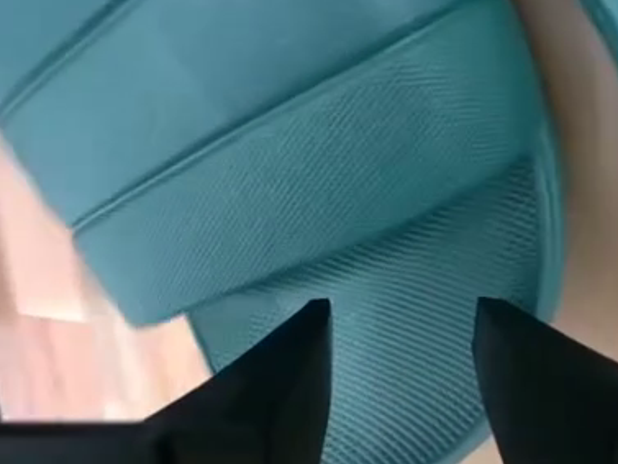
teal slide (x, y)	(320,176)
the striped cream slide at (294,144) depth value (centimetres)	Striped cream slide not found
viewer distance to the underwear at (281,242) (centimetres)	No underwear in view
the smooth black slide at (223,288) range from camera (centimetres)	No smooth black slide in view
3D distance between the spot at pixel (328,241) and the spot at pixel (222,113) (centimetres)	3.5
